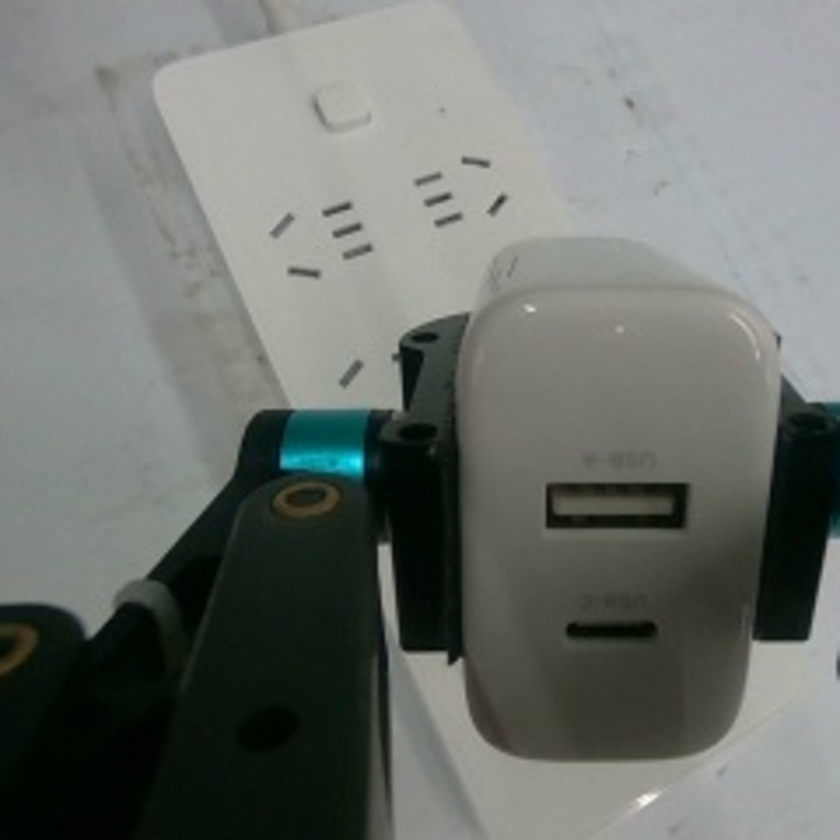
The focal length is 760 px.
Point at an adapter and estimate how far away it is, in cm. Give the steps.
Position in the image: (617, 383)
Endpoints: (463, 498), (768, 498)
Size in the image = 768 - 463 = 305 px
True size ≈ 3.3 cm
Distance from the camera = focal length · true size / size in the image = 760 · 3.3 / 305 = 8.2 cm
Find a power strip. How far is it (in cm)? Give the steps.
Position in the image: (365, 169)
Endpoints: (229, 259), (520, 130)
Size in the image = √((520 - 229)² + (259 - 130)²) = 318 px
True size ≈ 8.5 cm
Distance from the camera = focal length · true size / size in the image = 760 · 8.5 / 318 = 20.3 cm
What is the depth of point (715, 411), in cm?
8.0
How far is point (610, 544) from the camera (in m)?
0.08
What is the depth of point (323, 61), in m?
0.20
